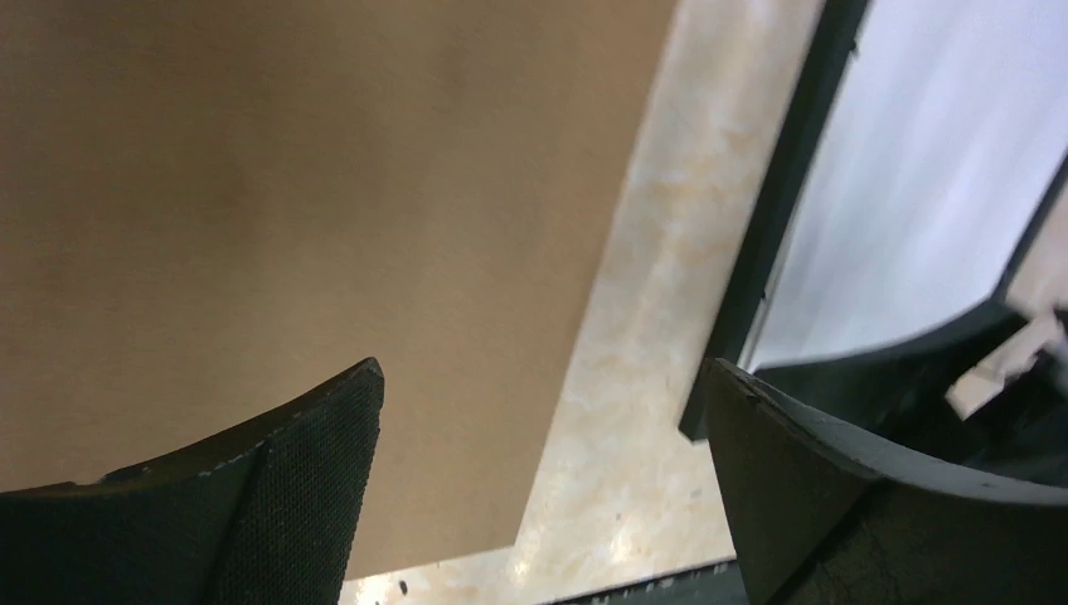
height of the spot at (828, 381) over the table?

About 6.6 cm.

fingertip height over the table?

About 8.6 cm.

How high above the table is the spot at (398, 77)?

About 0.0 cm.

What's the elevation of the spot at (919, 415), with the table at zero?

About 9.6 cm.

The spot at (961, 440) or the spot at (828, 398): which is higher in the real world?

The spot at (961, 440).

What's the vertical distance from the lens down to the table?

About 19.5 cm.

